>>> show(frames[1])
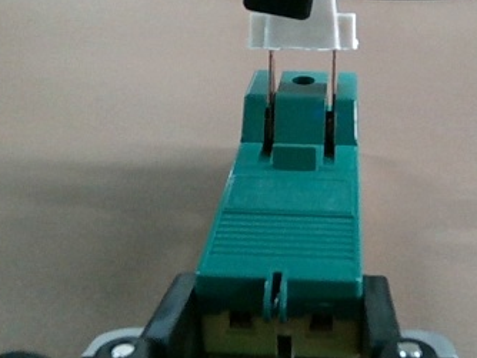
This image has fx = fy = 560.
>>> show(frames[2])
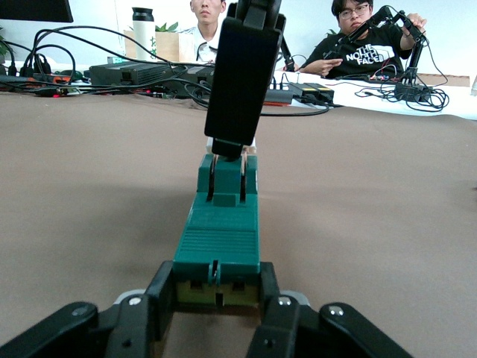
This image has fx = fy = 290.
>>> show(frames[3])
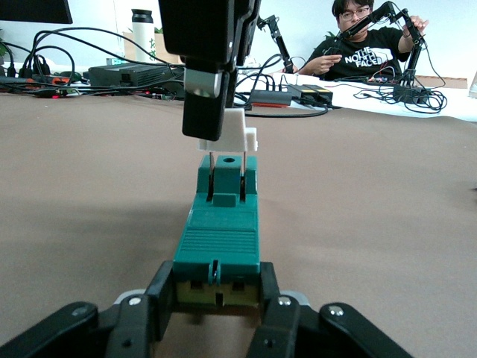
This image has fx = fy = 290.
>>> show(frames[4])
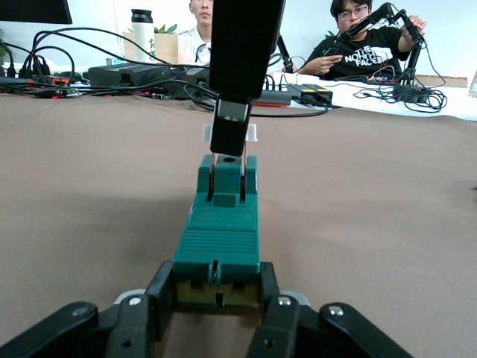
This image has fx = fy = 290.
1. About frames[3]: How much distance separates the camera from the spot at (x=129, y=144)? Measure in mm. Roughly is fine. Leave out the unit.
371
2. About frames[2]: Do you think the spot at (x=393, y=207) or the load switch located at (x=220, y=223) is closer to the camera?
load switch located at (x=220, y=223)
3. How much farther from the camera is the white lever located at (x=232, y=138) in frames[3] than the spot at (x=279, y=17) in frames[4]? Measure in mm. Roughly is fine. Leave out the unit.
52
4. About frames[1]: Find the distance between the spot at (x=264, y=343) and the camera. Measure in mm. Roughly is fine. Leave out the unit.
153
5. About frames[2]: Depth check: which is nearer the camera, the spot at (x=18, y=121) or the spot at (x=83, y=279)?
spot at (x=83, y=279)
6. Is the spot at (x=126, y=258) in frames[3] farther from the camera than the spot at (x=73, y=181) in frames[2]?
no
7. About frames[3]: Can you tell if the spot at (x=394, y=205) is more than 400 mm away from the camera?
no
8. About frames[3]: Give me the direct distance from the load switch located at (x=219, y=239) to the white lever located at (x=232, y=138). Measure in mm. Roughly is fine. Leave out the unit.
69
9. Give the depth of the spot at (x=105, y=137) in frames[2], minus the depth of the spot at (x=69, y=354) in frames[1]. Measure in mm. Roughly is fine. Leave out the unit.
224
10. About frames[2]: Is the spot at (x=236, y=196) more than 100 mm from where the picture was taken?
yes
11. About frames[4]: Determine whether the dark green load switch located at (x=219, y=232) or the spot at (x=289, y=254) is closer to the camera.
dark green load switch located at (x=219, y=232)
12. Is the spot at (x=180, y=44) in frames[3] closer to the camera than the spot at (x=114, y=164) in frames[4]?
yes
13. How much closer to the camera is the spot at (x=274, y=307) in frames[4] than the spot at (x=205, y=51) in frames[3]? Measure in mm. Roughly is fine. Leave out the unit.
22
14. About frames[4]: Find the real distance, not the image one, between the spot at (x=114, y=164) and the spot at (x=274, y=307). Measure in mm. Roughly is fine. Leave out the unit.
259
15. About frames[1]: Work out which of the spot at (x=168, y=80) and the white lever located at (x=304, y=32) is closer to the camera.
white lever located at (x=304, y=32)
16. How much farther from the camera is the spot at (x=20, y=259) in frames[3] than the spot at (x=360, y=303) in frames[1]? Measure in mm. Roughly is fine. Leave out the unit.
33
